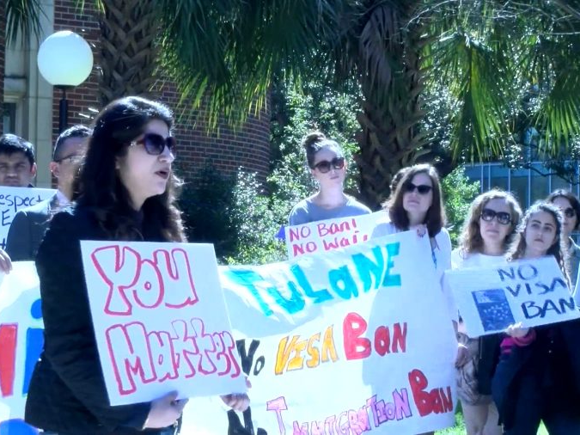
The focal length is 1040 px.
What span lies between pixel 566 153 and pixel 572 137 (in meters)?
10.1

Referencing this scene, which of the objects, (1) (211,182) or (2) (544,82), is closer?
(2) (544,82)

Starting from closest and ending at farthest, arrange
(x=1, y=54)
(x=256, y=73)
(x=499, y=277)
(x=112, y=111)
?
(x=112, y=111), (x=499, y=277), (x=256, y=73), (x=1, y=54)

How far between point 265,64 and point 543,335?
11.9ft

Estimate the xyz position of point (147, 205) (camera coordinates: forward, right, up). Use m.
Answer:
(3.00, -0.41, 0.04)

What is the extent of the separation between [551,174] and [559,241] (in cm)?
2135

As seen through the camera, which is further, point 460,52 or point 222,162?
point 222,162

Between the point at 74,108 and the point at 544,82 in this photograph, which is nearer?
the point at 544,82

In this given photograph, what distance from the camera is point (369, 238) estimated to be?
6.04 meters

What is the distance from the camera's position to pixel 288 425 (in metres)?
5.12

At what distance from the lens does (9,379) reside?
458 centimetres

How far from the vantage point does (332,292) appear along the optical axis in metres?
5.33

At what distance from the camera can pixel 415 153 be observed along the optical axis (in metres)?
9.26

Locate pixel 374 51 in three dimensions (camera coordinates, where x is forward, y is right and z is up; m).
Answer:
(8.89, 0.72, 1.42)

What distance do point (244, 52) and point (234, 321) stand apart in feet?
11.5

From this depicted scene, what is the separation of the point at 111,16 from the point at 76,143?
4177 millimetres

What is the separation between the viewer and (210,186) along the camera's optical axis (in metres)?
14.2

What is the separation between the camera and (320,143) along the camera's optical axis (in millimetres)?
6170

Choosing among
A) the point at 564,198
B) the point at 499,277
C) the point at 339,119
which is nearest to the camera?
the point at 499,277

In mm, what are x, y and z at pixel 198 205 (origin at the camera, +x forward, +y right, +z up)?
(13809, -1224, 166)

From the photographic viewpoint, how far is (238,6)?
7.72 meters

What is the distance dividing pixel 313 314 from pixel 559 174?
71.0ft

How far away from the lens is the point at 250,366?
5028 millimetres
